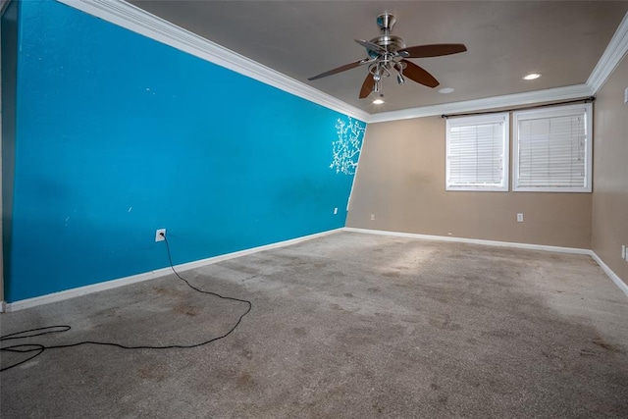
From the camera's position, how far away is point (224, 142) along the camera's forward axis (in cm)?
342

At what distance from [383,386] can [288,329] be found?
2.49 ft

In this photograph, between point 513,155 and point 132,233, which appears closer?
point 132,233

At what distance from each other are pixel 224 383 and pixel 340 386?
561 millimetres

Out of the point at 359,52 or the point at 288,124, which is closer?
the point at 359,52

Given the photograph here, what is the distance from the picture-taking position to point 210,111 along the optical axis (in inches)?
126

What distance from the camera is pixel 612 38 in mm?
2779

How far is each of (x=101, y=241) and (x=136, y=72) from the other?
4.90 feet

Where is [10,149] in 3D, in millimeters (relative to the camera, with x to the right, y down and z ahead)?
(-2152, -424, 2125)

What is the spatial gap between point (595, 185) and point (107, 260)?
227 inches

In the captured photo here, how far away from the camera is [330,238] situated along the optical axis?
5402mm

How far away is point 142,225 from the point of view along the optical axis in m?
2.87

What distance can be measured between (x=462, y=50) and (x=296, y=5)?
4.17 feet

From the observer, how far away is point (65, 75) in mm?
2174

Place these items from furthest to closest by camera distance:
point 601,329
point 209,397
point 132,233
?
1. point 132,233
2. point 601,329
3. point 209,397

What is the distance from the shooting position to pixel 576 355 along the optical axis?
1.69 m

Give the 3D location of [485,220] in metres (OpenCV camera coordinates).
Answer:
(2.83, 0.18, 4.96)

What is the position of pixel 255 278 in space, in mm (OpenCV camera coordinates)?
(-605, 712, 3109)

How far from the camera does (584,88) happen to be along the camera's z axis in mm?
4117

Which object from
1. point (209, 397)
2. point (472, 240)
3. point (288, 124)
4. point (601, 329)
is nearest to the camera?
point (209, 397)

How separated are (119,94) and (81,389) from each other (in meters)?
2.17

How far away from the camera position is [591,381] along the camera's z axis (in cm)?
147
